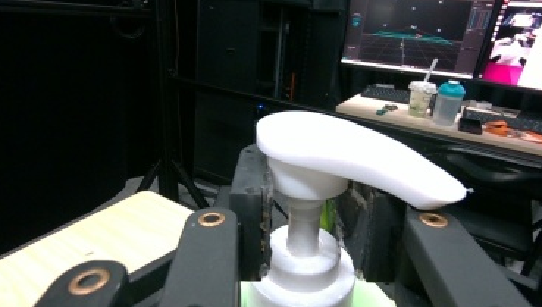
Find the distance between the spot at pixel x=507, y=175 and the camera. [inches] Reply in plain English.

It's about 41.3 inches away.

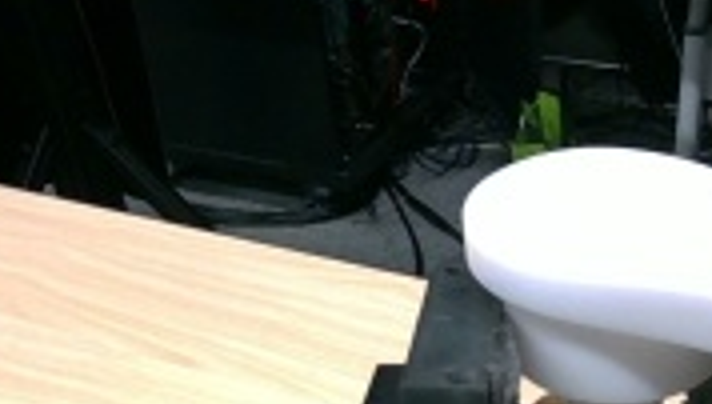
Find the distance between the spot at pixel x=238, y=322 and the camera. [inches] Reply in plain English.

It's about 20.8 inches away.

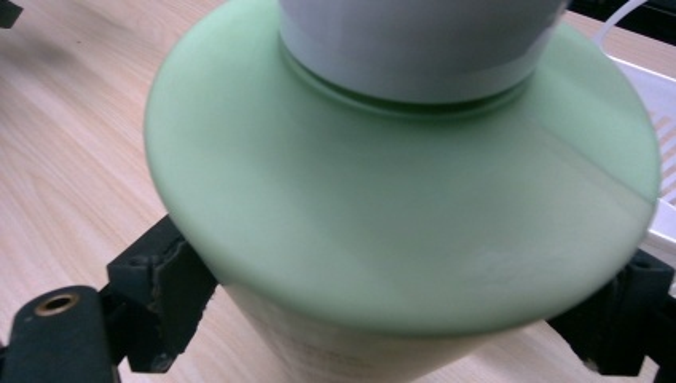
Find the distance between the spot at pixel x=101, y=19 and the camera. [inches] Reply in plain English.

It's about 15.3 inches away.

